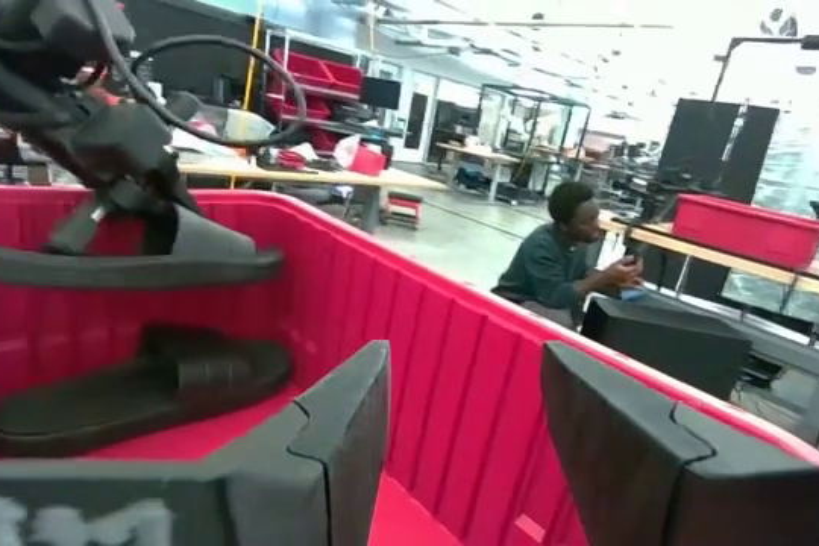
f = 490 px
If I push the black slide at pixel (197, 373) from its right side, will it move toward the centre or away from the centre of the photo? away from the centre
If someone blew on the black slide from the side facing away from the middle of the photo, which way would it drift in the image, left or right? right
